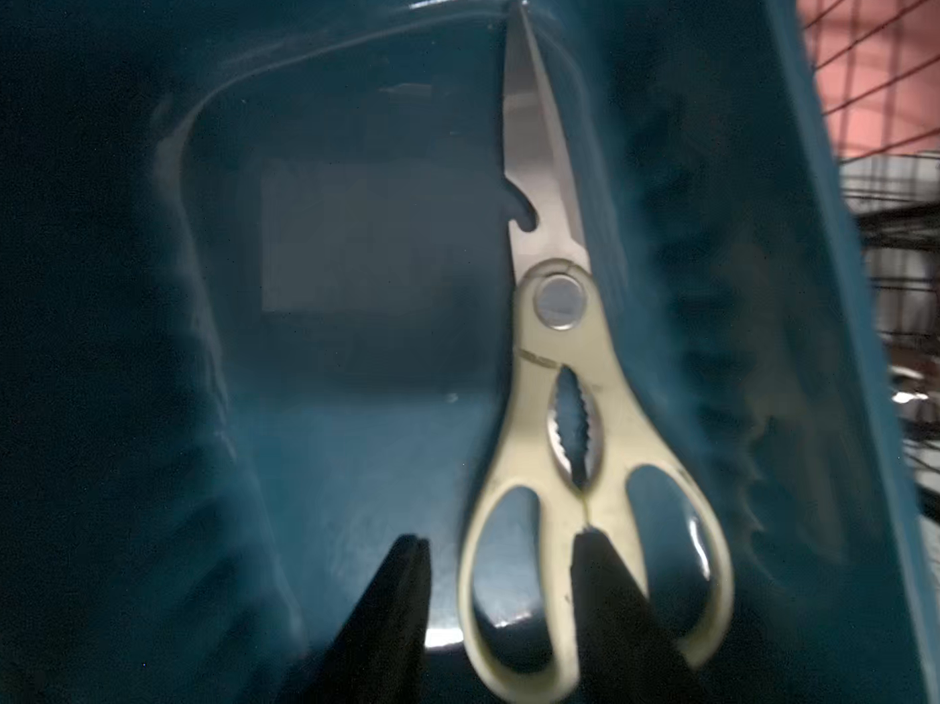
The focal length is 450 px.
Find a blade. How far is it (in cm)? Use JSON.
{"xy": [538, 163], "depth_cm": 13.4}
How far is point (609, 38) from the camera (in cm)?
11.2
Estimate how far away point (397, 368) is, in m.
0.14
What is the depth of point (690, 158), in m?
0.10
